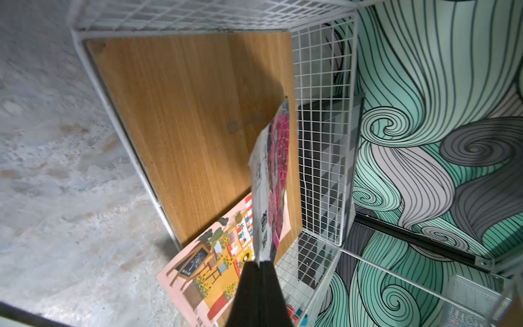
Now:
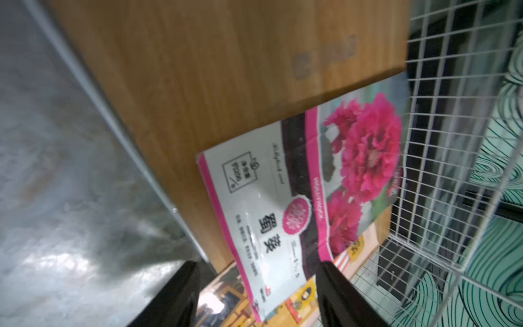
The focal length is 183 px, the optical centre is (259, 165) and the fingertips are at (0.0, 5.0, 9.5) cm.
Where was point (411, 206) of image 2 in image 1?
[312, 207]
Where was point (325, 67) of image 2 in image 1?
[246, 126]
